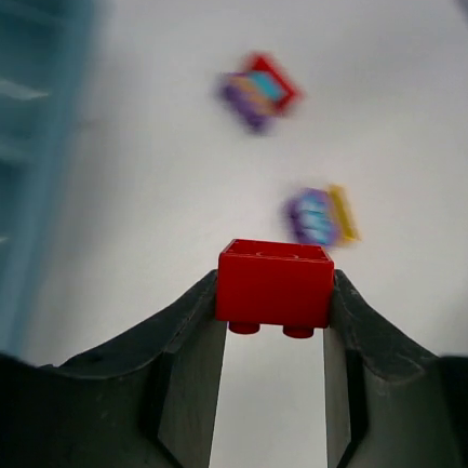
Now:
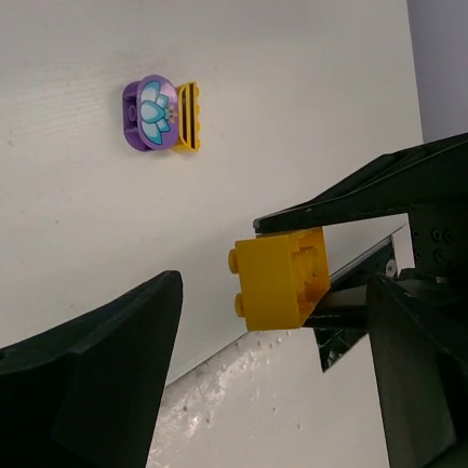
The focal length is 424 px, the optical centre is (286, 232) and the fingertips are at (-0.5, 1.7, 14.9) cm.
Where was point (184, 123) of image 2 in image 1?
[342, 219]
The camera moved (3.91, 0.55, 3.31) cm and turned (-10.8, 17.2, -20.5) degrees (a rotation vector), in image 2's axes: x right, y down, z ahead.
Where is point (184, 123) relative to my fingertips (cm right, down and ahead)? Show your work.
Match in image 1: (342, 219)
Lens distortion: small
Corrected for the turn = (342, 219) rotated by (10.8, -17.2, 20.5) degrees = (232, 137)
Disparity in x = 232 - 184 = 48 px
Pixels from centre = 232 - 286 = -54 px
Depth = (focal length * move right - pixels from centre * move ahead) / disparity = (424 * 3.91 - (-54) * 3.31) / 48 = (1657.84 - (-178.74)) / 48 = 1836.58 / 48 = 38.3 cm
Right of the camera = (x - centre x) * depth / focal length = (184 - 286) * 38.3 / 424 = -9.2 cm
Down from the camera = (y - centre y) * depth / focal length = (123 - 232) * 38.3 / 424 = -9.8 cm
From the fingertips = (right, down, depth) - fingertips = (-9.2, -9.8, 38.3) - (-0.5, 1.7, 14.9) = (-8.7, -11.5, 23.4) cm
Would the fingertips close on that exact spot? no
